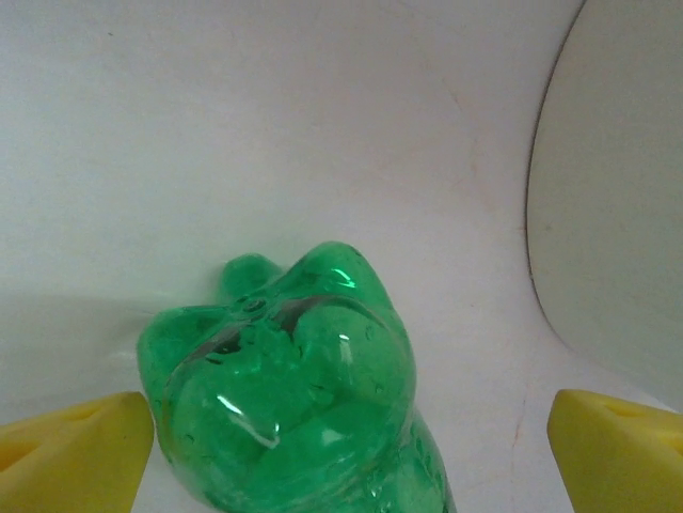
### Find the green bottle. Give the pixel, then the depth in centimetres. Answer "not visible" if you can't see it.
<282, 385>, 8.1cm

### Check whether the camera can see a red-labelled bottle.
Nope

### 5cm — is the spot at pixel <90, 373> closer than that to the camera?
Nope

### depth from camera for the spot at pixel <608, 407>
~7.9cm

